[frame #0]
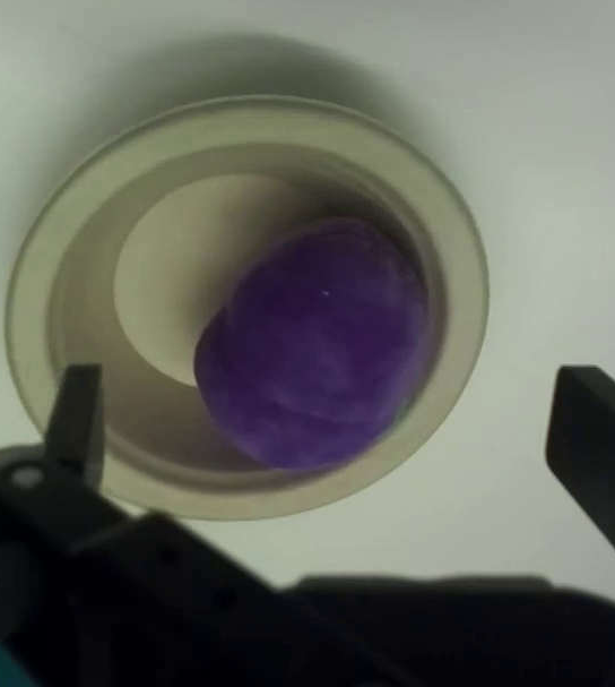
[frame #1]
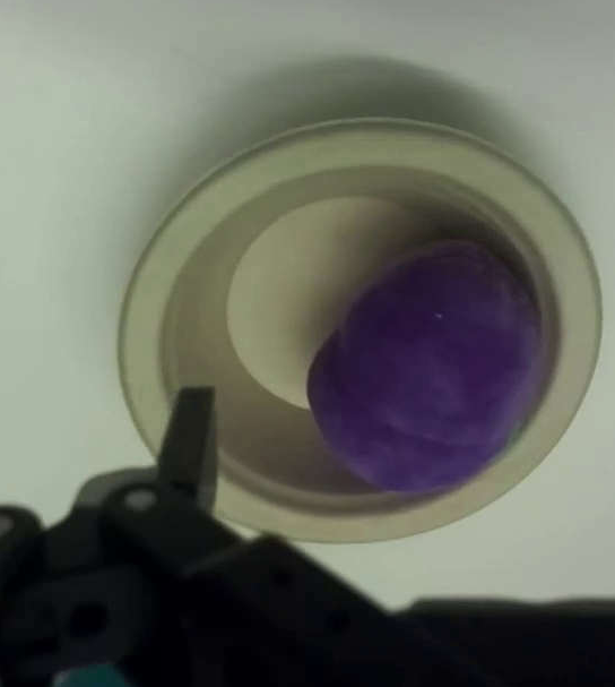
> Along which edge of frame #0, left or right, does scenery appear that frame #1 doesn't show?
right
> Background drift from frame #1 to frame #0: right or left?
left
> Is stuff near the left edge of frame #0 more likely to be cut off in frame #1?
no
